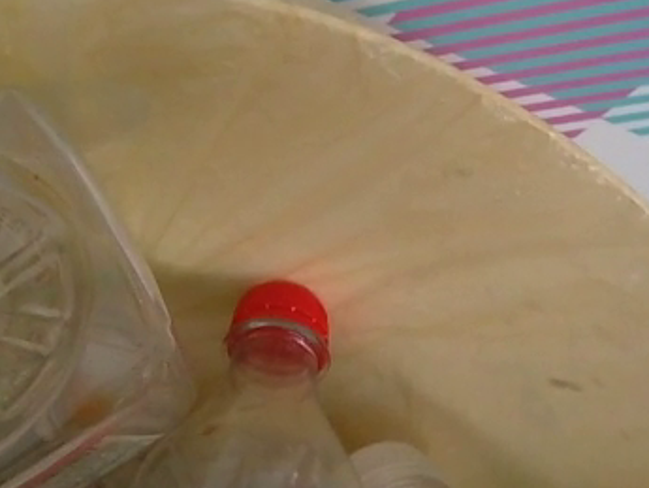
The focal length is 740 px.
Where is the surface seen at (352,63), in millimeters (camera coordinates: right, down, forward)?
(6, -39, 156)

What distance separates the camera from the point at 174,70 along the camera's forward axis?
150mm

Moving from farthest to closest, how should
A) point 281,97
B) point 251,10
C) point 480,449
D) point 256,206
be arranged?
point 480,449, point 256,206, point 281,97, point 251,10

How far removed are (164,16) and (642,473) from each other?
0.160 meters

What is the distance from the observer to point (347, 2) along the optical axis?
228mm

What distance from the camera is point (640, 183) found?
294 millimetres

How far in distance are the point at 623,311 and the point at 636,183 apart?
130 millimetres

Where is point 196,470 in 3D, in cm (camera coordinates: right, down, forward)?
(-2.6, 4.6, 15.6)

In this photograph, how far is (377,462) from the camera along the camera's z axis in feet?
0.671

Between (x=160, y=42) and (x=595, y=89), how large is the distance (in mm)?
168

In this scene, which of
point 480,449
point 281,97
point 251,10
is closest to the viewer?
point 251,10

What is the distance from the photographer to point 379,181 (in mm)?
183

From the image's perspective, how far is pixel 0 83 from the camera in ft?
0.448

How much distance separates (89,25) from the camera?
13.3 centimetres

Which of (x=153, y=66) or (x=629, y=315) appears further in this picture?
(x=629, y=315)

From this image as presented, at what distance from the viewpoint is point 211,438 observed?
0.163 metres

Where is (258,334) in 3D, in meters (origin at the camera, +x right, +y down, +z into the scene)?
(-0.018, 0.024, 0.204)

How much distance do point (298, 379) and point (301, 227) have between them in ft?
0.129

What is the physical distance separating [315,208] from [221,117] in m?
0.039

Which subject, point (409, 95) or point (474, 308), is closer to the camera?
point (409, 95)

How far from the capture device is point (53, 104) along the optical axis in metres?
0.148

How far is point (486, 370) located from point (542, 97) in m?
0.102
